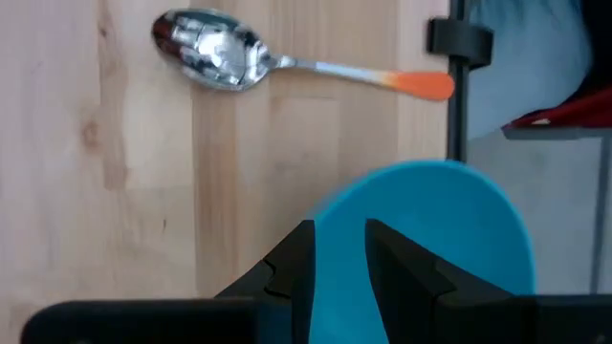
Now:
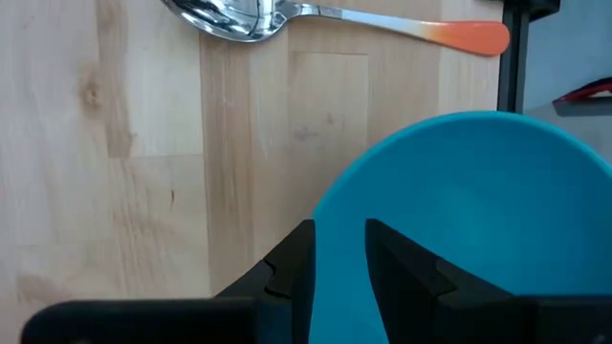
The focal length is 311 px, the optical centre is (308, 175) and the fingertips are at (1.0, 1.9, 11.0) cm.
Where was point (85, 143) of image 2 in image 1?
[83, 177]
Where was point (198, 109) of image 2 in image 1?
[189, 146]
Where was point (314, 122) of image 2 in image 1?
[291, 157]
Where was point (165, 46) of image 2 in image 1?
[161, 92]
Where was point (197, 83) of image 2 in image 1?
[189, 124]
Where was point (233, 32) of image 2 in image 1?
[223, 79]
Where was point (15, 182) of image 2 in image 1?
[13, 214]
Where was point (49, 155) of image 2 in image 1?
[48, 188]
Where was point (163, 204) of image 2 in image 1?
[154, 231]
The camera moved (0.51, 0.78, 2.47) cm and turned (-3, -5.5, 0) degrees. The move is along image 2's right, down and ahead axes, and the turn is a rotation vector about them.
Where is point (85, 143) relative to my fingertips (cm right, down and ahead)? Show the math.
Match in image 1: (83, 177)
Lens distortion: small
With the camera's turn undone = (83, 177) rotated by (3, 5.5, 0) degrees = (125, 161)
Shift in x = 125 - 85 = 40 px
Pixels from centre = 125 - 308 = -183 px
Depth = (focal length * move right - pixels from centre * move ahead) / shift = (311 * 0.51 - (-183) * 2.47) / 40 = (158.61 - (-452.01)) / 40 = 610.62 / 40 = 15.3 cm
Right of the camera = (x - centre x) * depth / focal length = (85 - 308) * 15.3 / 311 = -11.0 cm
Down from the camera = (y - centre y) * depth / focal length = (143 - 175) * 15.3 / 311 = -1.6 cm
From the fingertips = (right, down, depth) - fingertips = (-11.0, -1.6, 15.3) - (1.0, 1.9, 11.0) = (-12.0, -3.5, 4.3) cm
Between the fingers? no
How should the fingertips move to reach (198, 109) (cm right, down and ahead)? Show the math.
Match in image 1: (189, 146)
Lens distortion: small
With the camera's turn undone = (189, 146) rotated by (3, 5.5, 0) degrees = (222, 131)
Shift in x = 222 - 198 = 24 px
Pixels from centre = 222 - 308 = -86 px
Depth = (focal length * move right - pixels from centre * move ahead) / shift = (311 * 0.51 - (-86) * 2.47) / 24 = (158.61 - (-212.42)) / 24 = 371.03 / 24 = 15.5 cm
Right of the camera = (x - centre x) * depth / focal length = (198 - 308) * 15.5 / 311 = -5.5 cm
Down from the camera = (y - centre y) * depth / focal length = (109 - 175) * 15.5 / 311 = -3.3 cm
From the fingertips = (right, down, depth) - fingertips = (-5.5, -3.3, 15.5) - (1.0, 1.9, 11.0) = (-6.5, -5.2, 4.5) cm
Between the fingers? no
